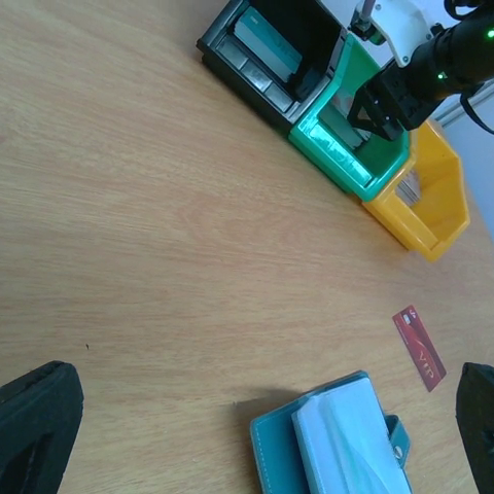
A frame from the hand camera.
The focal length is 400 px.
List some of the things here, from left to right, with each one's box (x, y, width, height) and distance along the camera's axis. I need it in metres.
- teal leather wallet: [250, 372, 161, 122]; 0.296 m
- green plastic bin: [289, 34, 121, 168]; 0.441 m
- yellow plastic bin: [362, 121, 107, 140]; 0.518 m
- red bank card: [393, 306, 54, 85]; 0.443 m

